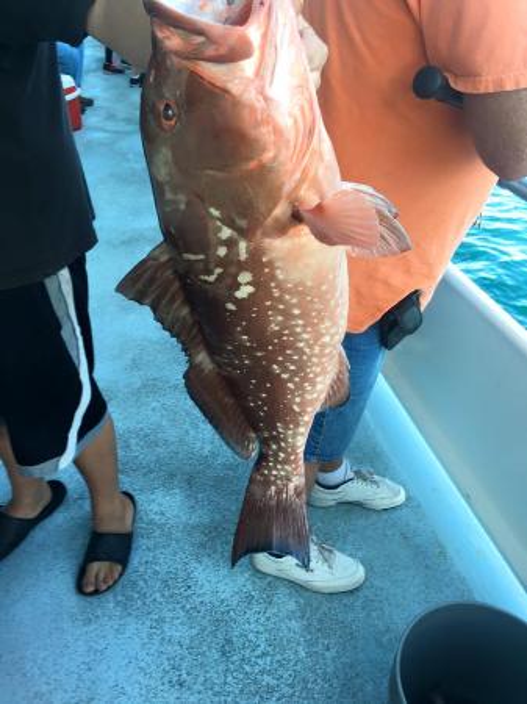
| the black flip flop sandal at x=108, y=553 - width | 0.1 m |
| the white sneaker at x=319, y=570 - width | 0.1 m |
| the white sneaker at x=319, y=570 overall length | 0.3 m |
